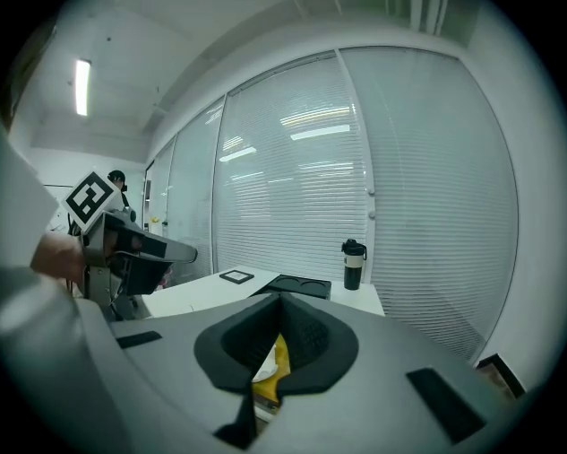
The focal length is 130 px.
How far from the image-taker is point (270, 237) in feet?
2.55

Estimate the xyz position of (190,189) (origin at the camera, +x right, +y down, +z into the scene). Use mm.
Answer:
(-943, -374, 1189)

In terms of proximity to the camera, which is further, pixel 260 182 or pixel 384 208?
pixel 260 182

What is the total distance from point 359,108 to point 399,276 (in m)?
0.87

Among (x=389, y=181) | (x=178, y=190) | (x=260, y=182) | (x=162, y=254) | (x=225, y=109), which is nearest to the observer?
(x=162, y=254)

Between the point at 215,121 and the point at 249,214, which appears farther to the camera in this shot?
the point at 215,121

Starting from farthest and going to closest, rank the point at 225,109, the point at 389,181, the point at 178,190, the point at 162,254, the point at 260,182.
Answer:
the point at 178,190, the point at 225,109, the point at 260,182, the point at 389,181, the point at 162,254

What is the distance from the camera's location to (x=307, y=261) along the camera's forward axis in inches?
26.97

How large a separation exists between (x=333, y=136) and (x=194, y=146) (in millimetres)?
1412

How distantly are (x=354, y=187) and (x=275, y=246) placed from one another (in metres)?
0.52

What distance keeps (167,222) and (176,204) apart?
0.36 metres

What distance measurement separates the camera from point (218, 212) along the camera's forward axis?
0.98m

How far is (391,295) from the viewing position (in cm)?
50.1

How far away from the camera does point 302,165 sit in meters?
0.69

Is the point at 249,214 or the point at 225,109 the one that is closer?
the point at 249,214

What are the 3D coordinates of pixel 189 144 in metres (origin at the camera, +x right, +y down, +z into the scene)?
(-1.100, -0.955, 1.249)

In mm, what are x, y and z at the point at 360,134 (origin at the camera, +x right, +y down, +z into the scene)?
(382, -460, 538)

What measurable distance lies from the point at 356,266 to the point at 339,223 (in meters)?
0.22

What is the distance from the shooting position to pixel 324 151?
24.74 inches

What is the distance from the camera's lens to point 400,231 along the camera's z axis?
1.615 feet

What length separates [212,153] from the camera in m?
1.02

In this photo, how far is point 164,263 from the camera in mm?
142

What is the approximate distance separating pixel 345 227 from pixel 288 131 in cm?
64.0
